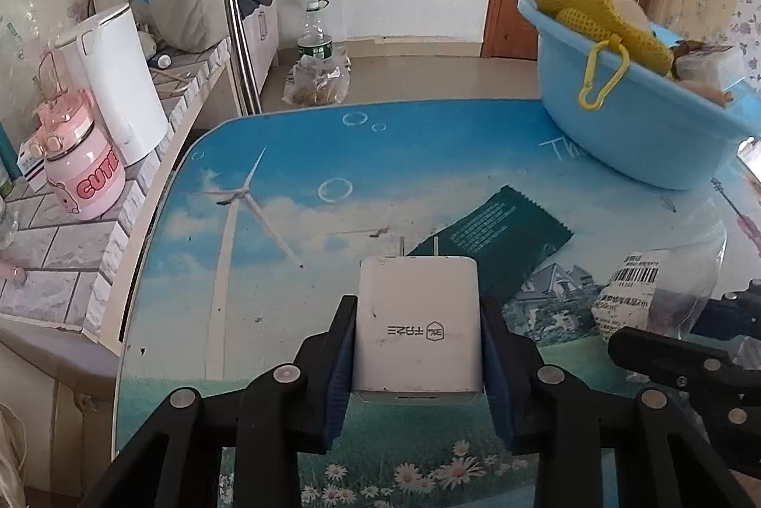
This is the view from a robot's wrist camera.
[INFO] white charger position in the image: x=418, y=326
